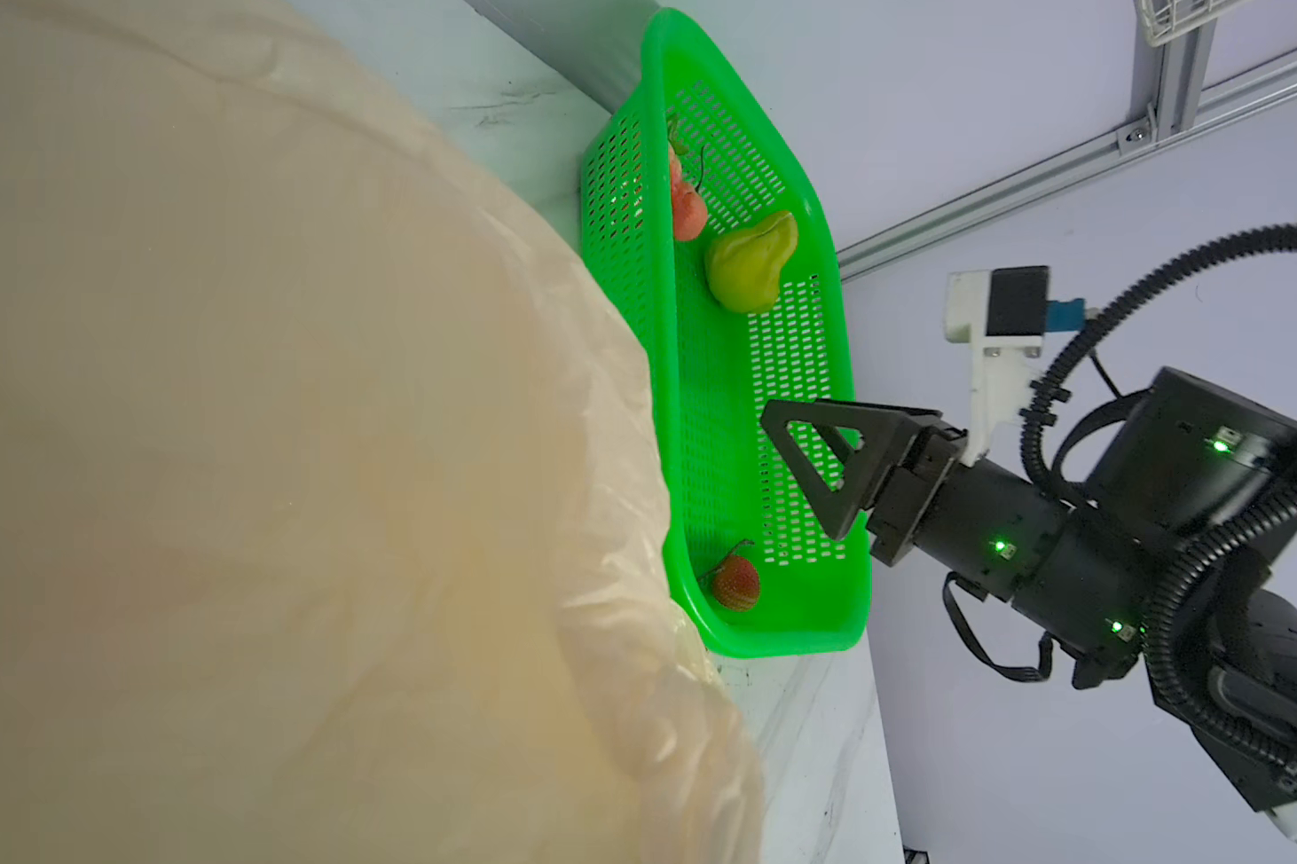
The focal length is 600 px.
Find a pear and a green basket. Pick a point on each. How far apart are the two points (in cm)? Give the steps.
Pear: at (747, 255), depth ≈ 49.6 cm
Green basket: at (729, 363), depth ≈ 53.2 cm
Gap in the image plane ≈ 7.6 cm
Depth gap = 53.2 - 49.6 = 3.6 cm
Distance = sqrt(gap in the image plane^2 + depth gap^2) = sqrt(7.6^2 + 3.6^2) = 8.4 cm
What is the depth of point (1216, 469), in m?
0.247
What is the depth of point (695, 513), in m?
0.461
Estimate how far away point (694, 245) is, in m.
0.512
